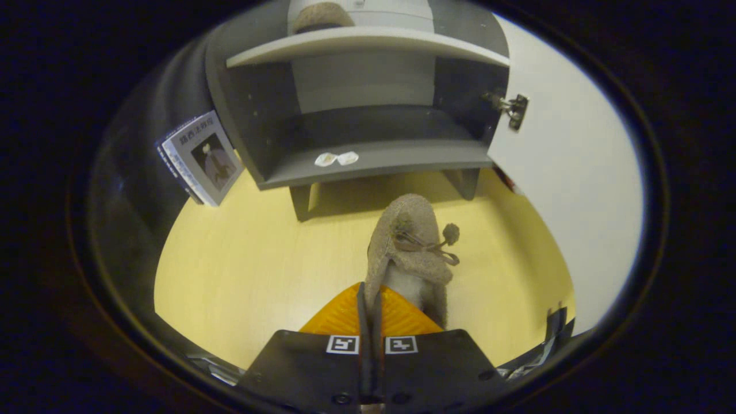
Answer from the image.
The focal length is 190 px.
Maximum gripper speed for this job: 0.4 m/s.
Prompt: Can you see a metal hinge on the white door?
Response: Yes, there is a metal hinge on the white door.

Prompt: At what distance from the camera does the open cabinet seen at (x=368, y=160) appear?
Response: Looks like 22.8 centimetres.

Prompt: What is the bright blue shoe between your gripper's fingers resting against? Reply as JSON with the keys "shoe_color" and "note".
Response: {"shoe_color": "brown", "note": "The shoe at the gripper is brown, not bright blue."}

Prompt: Depth of pixel (x=305, y=313) from the viewer?
Response: Estimated at 21.4 centimetres.

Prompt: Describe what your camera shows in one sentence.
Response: A gripper with orange pads holds a brown fuzzy slipper-like shoe with a bow above a light wooden surface, facing a grey cabinet with its white door open and a book-like item standing to the left.

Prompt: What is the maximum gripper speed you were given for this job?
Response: 0.4 m/s

